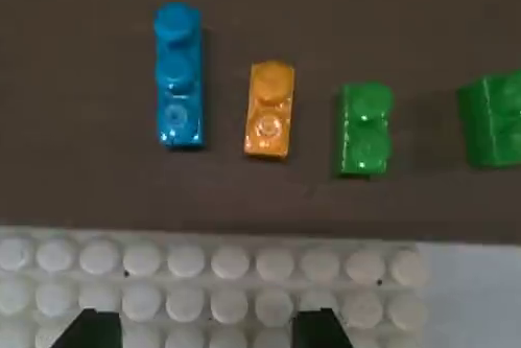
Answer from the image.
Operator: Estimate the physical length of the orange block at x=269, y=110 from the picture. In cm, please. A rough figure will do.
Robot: around 6 cm
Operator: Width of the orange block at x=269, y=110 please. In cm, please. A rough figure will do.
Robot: Looks like 3 cm.
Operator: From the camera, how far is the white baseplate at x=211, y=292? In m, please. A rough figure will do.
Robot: About 0.29 m from the camera.
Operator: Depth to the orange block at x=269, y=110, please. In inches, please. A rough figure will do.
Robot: Maybe 11 in.
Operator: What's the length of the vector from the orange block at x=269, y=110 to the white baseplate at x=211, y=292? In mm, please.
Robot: Roughly 134 mm in a straight line.
